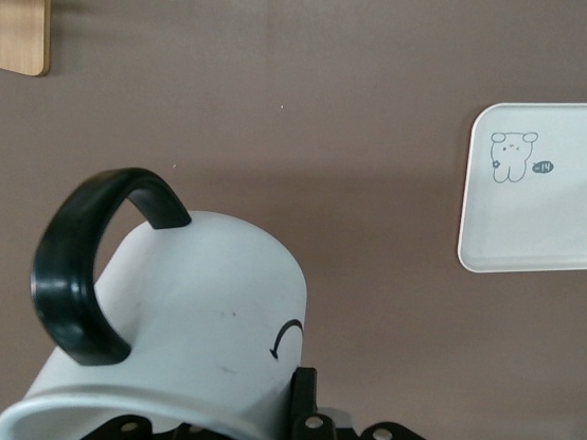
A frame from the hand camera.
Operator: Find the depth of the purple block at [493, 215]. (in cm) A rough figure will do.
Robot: I'd need a view that shows the purple block, and this one doesn't.
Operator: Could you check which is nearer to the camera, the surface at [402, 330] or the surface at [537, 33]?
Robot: Should be the surface at [537, 33].
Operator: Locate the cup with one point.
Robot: [183, 317]
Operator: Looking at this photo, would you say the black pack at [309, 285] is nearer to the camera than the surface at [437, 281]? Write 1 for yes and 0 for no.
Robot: I'd need a view that shows the black pack, and this one doesn't.
